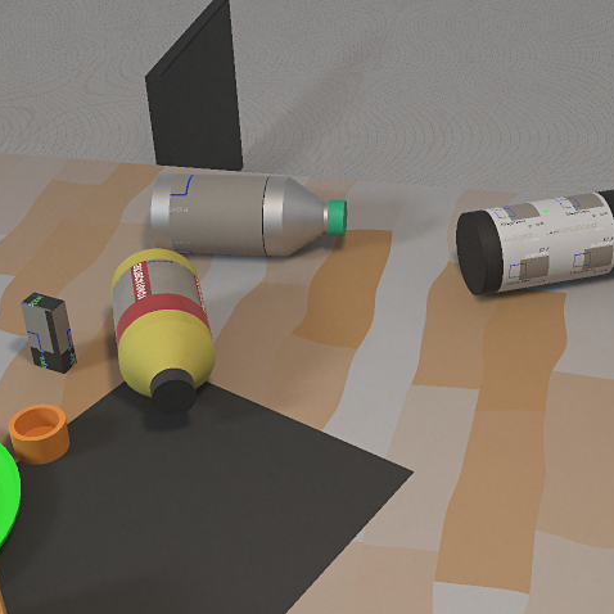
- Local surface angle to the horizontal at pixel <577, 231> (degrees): 50°
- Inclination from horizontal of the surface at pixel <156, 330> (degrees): 37°
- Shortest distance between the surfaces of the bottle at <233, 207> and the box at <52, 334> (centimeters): 14 centimetres
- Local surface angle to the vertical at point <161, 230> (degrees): 3°
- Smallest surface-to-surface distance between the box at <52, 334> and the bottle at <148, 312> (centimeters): 3 centimetres
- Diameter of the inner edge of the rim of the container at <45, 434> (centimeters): 3 centimetres
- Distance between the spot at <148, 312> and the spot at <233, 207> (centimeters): 17 centimetres
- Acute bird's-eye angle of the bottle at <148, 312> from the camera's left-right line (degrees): 78°
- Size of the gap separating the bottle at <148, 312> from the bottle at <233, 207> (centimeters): 7 centimetres
